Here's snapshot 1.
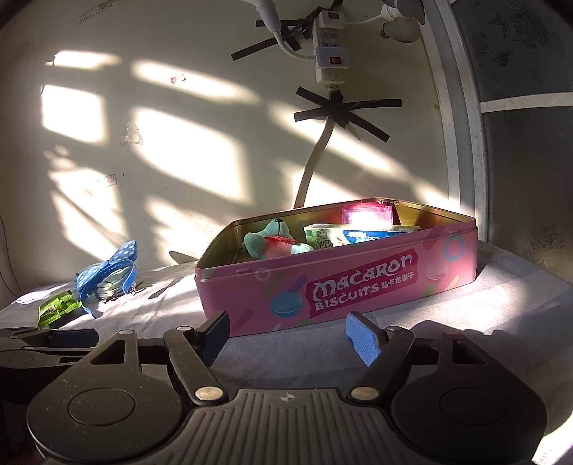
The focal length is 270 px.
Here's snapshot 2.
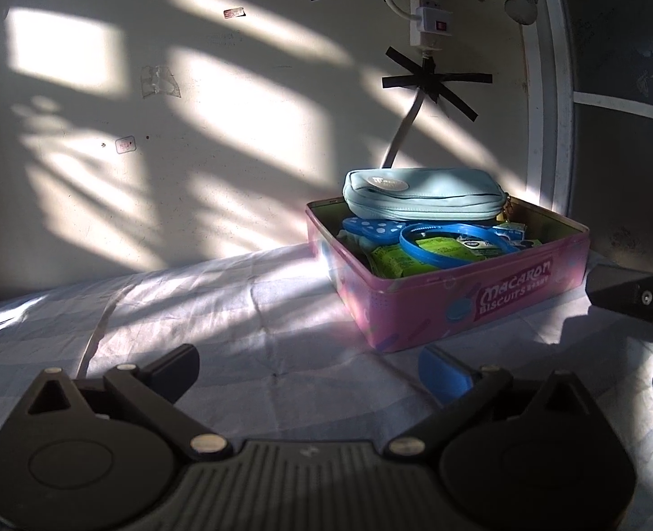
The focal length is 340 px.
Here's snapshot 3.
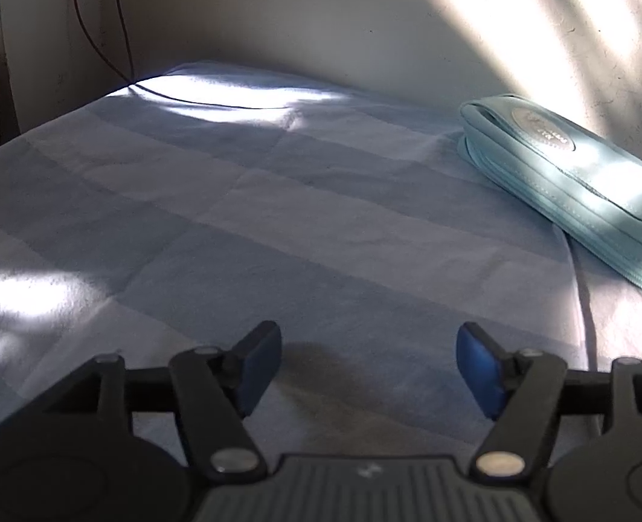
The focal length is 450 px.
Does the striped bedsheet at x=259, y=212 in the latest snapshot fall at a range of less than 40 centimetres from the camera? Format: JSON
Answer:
{"estimate": true}
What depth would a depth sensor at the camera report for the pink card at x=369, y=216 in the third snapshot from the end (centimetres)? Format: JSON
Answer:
{"estimate_cm": 41.4}
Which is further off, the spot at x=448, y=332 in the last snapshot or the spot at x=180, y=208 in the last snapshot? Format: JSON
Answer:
{"estimate": "spot at x=180, y=208 in the last snapshot"}
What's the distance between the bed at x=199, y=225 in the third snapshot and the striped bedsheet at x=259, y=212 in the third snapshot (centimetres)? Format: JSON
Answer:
{"estimate_cm": 3.3}
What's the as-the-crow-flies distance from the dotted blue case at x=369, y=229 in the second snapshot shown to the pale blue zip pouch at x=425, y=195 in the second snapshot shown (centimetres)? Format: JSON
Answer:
{"estimate_cm": 9.9}
